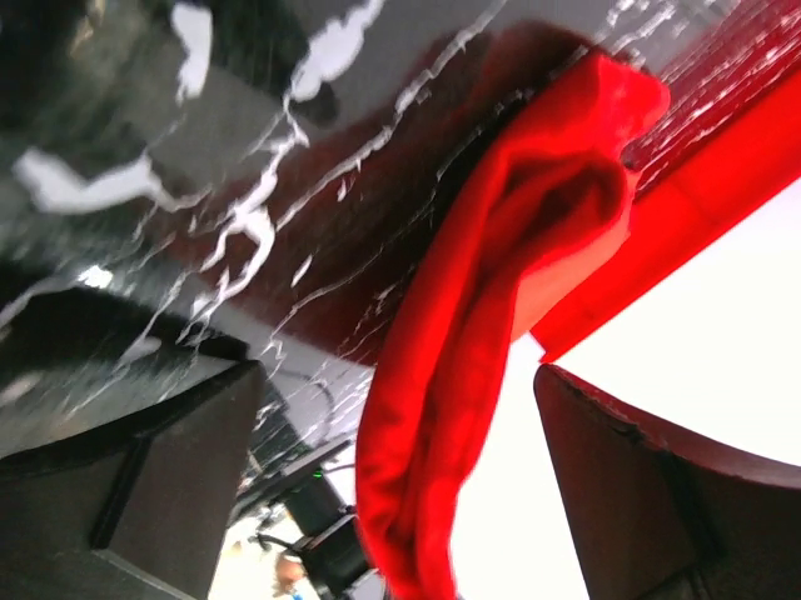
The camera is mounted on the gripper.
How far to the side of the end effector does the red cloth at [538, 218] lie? 1.4 inches right
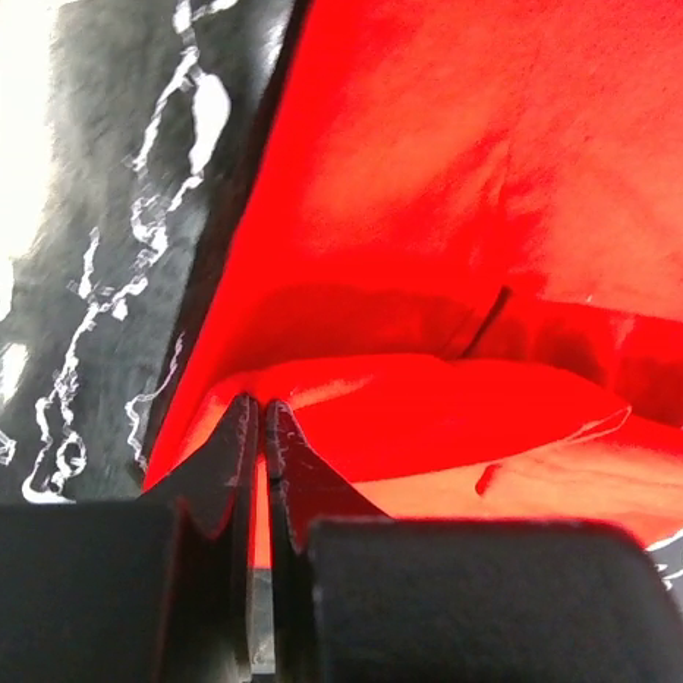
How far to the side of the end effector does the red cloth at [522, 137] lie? 2.9 inches right
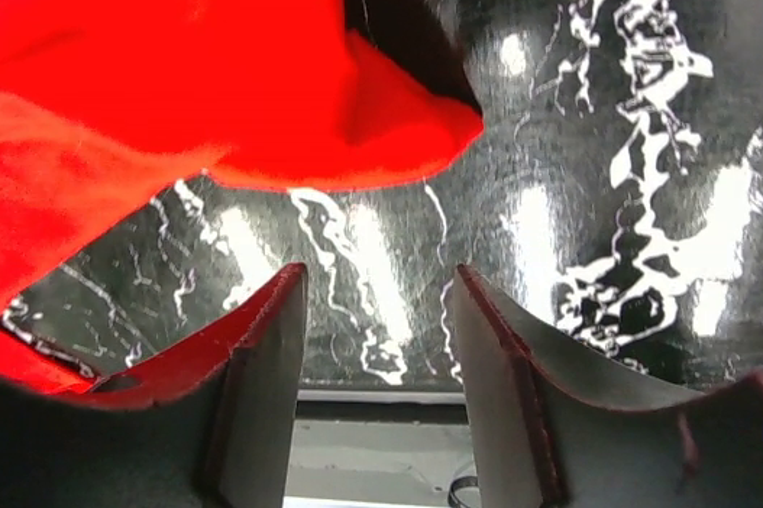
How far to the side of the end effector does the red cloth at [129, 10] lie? 3.1 inches left
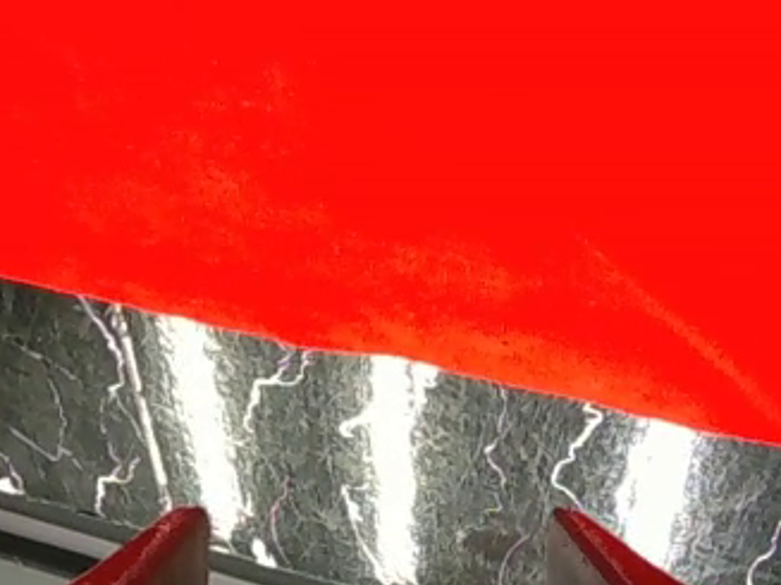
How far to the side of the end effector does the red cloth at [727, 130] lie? 2.4 inches right
